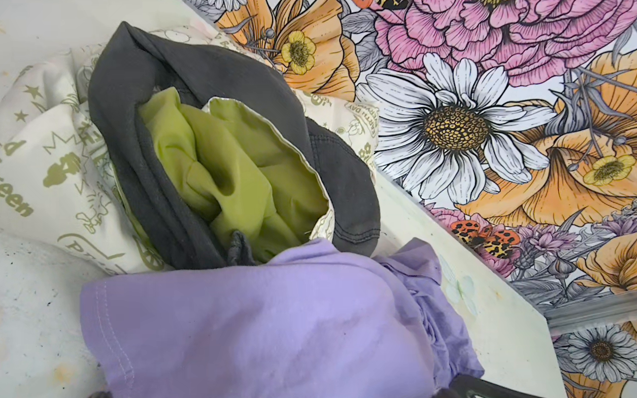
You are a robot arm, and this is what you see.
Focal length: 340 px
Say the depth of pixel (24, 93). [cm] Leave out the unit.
20.3
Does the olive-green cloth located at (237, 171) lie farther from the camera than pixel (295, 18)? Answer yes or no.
no
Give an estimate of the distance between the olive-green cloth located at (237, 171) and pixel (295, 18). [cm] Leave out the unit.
39.5
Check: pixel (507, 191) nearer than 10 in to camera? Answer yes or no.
no
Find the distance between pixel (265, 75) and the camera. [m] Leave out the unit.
0.364
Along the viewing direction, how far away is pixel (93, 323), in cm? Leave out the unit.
20.1
